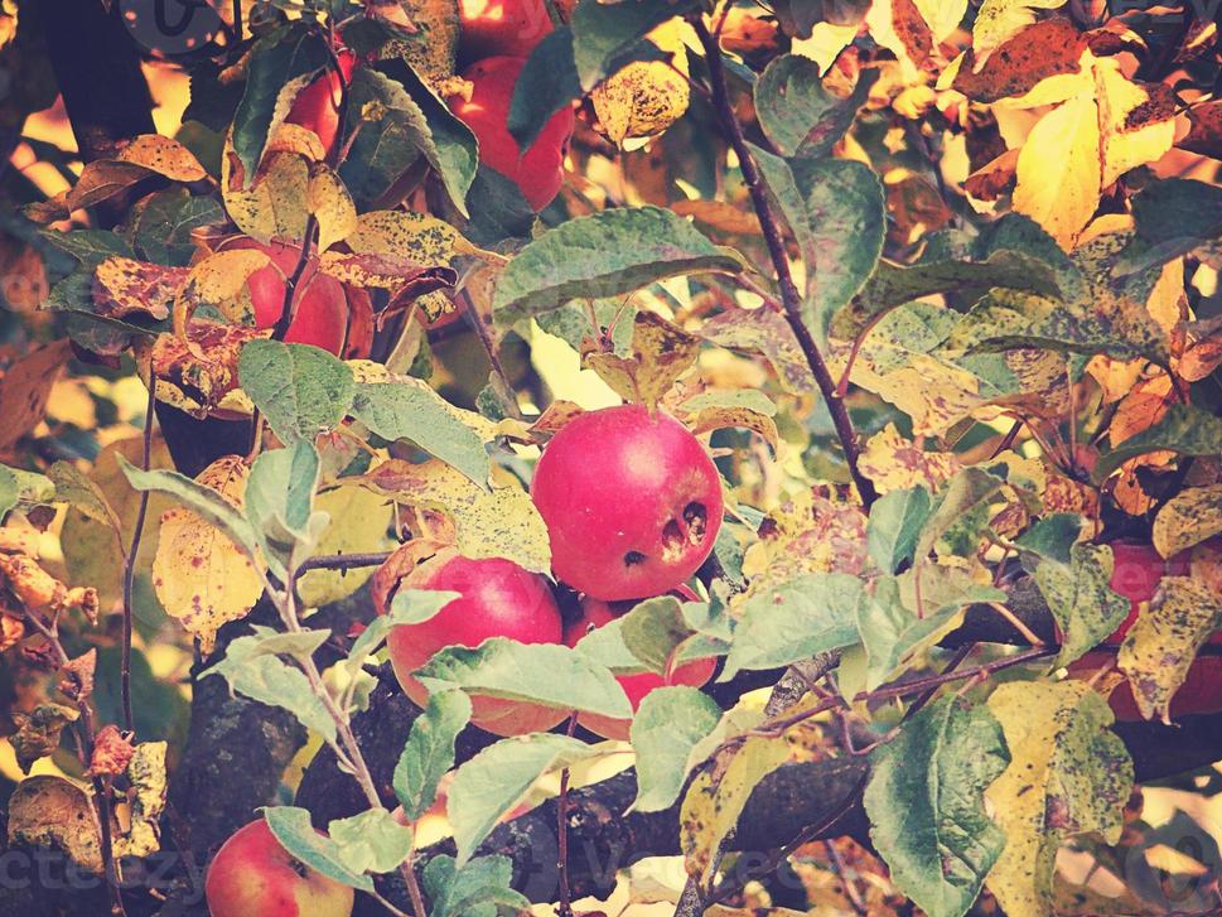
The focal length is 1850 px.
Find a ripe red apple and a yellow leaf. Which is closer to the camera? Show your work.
Ripe red apple: at (1208, 666), depth: about 74.9 cm
Yellow leaf: at (1052, 788), depth: about 59.3 cm
Comparison: 59.3 < 74.9
Closer: yellow leaf
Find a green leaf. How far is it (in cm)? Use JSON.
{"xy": [938, 806], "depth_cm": 54.2}
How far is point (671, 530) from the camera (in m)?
0.643
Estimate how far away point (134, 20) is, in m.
0.878
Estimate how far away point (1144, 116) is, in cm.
72.7
